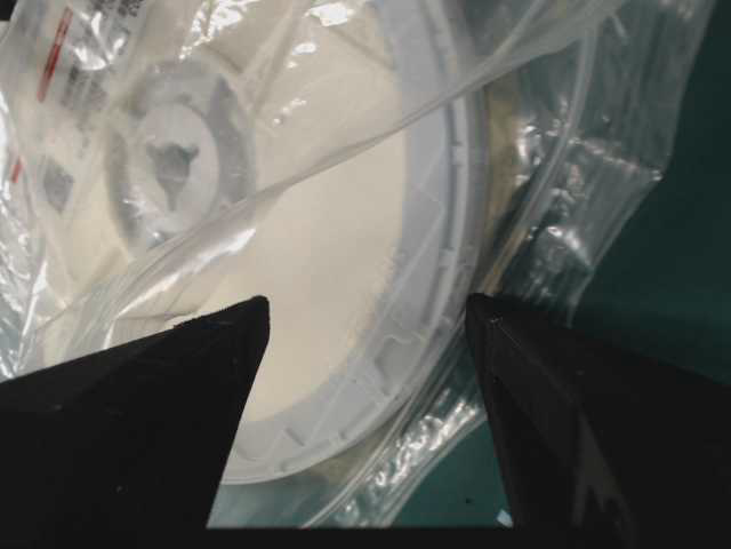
Judging by eye, the spot at x=538, y=116 is fifteen centimetres from the camera.
Relative to the camera, the spot at x=645, y=516 sits at a depth of eight centimetres.
In camera coordinates, the spot at x=605, y=491 has a depth of eight centimetres.
The real-world distance between the spot at x=144, y=66 and the spot at x=717, y=239 is approximately fifteen centimetres.
The spot at x=144, y=66 lies at roughly twenty centimetres from the camera.
Relative to the camera, the spot at x=57, y=431 sits at a depth of eight centimetres.
Looking through the camera, the spot at x=717, y=239 is about fourteen centimetres away.
The spot at x=234, y=208 has a depth from the camera of nineteen centimetres.
